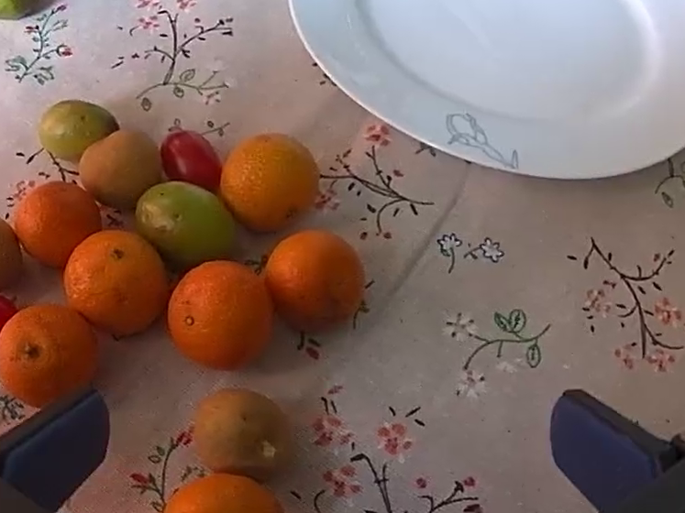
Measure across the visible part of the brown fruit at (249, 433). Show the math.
Real size ≈ 2.7 cm
Edges: (193, 424), (291, 440)
Apparent size = √((291 - 193)² + (440 - 424)²) = 99 px
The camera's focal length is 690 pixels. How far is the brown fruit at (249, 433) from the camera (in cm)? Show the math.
Depth = focal length · real size / apparent size = 690 · 2.7 / 99 = 18.8 cm
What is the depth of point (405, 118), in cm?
24.9
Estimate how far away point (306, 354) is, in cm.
21.2
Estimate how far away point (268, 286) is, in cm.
20.5
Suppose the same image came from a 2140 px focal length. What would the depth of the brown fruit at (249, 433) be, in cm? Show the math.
Depth = focal length · real size / apparent size = 2140 · 2.7 / 99 = 58.4 cm
